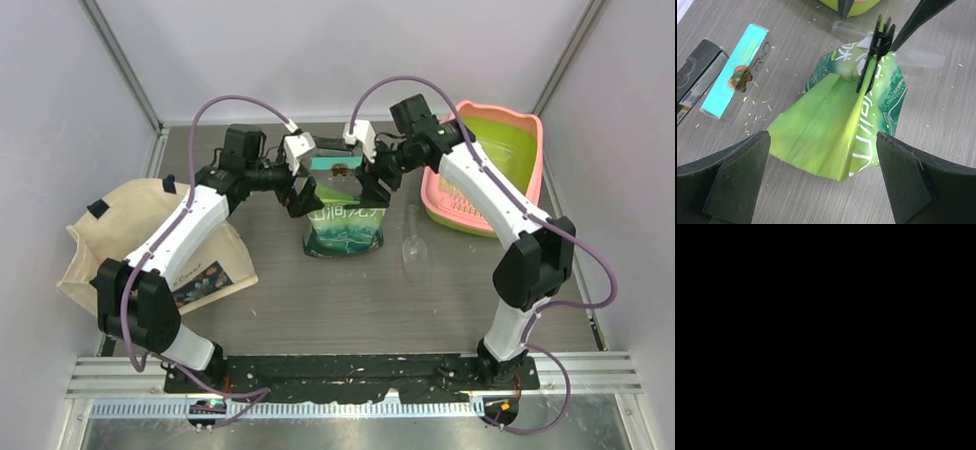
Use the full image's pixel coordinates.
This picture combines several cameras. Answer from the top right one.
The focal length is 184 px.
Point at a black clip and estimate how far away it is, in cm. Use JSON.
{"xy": [877, 44], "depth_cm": 18.7}
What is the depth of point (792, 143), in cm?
18.8
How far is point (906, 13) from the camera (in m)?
0.417
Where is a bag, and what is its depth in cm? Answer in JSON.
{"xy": [831, 126], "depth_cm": 19.3}
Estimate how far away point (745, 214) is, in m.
0.102
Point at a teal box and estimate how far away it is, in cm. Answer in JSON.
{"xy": [735, 77], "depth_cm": 32.4}
